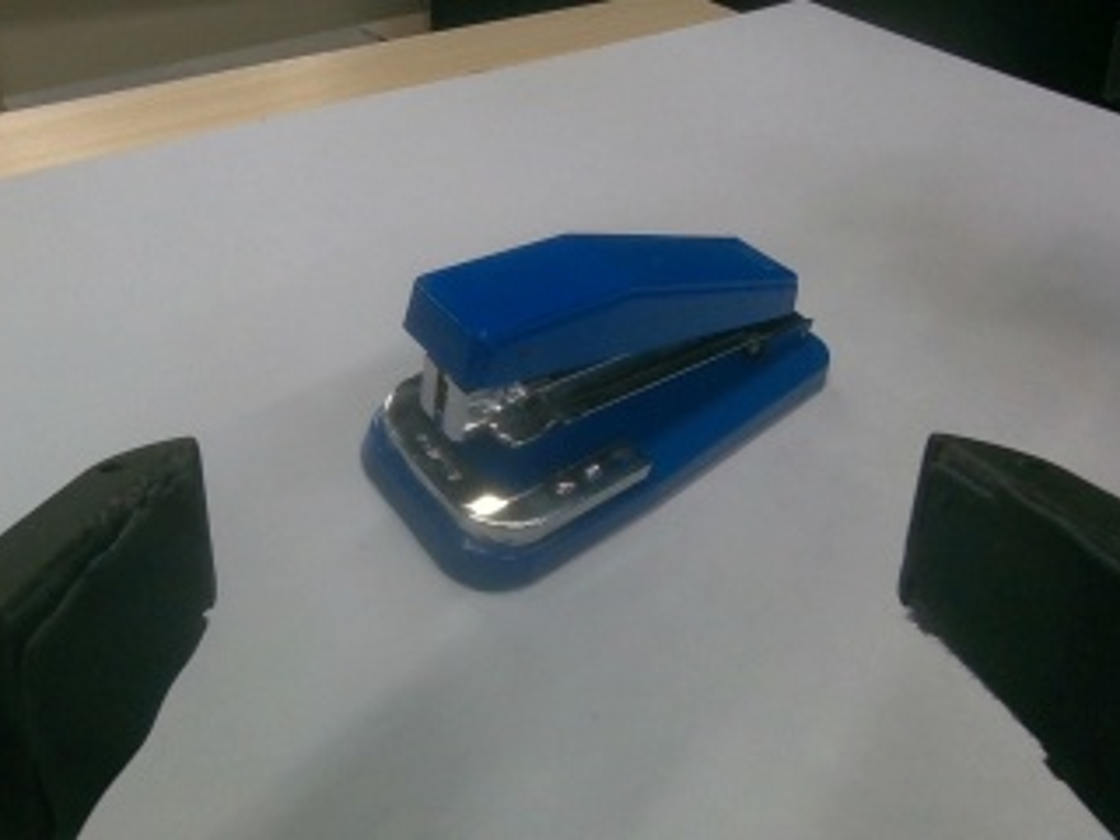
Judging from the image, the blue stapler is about 11.4 cm long.
